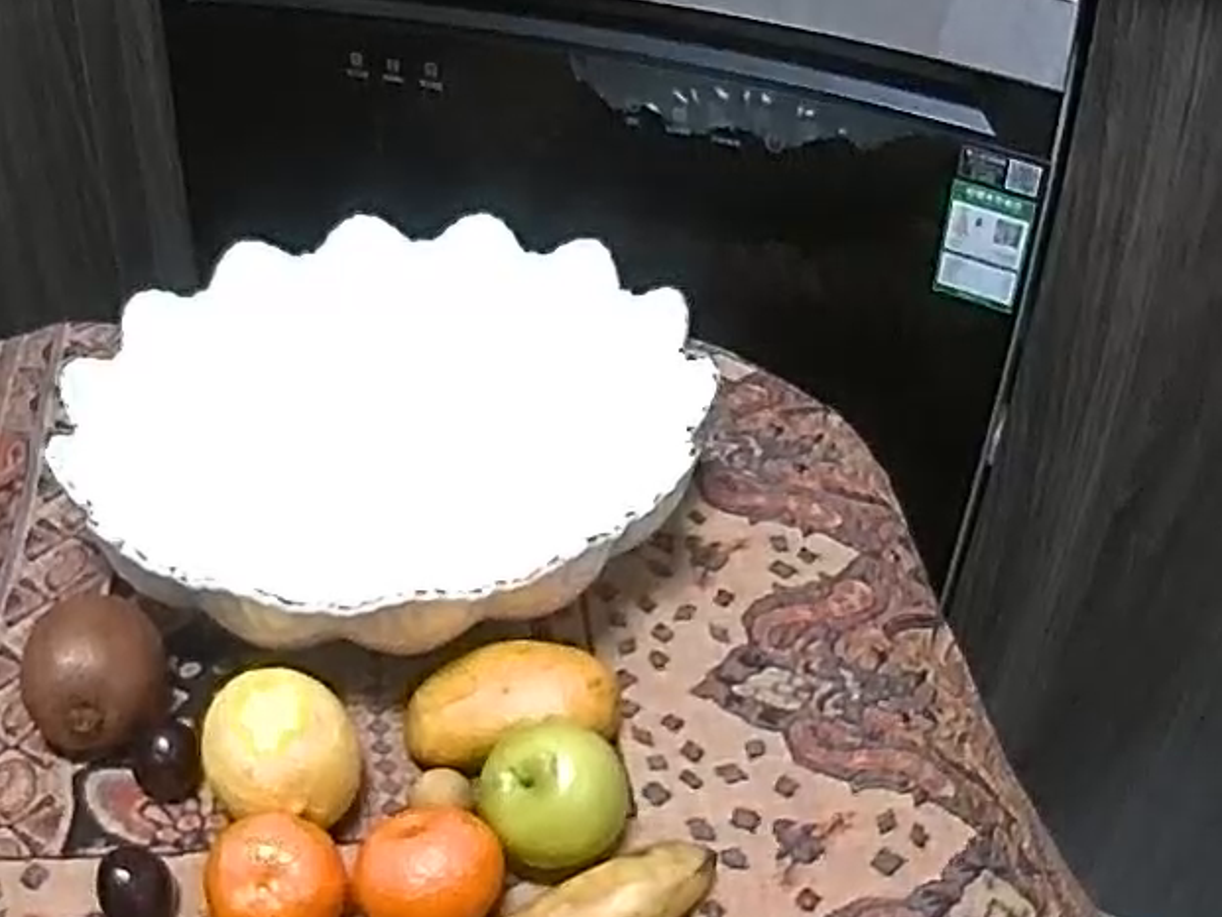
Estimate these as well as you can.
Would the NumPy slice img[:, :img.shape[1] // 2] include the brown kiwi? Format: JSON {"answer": "yes"}
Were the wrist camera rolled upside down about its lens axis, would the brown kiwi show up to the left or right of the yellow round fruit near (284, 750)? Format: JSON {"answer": "right"}
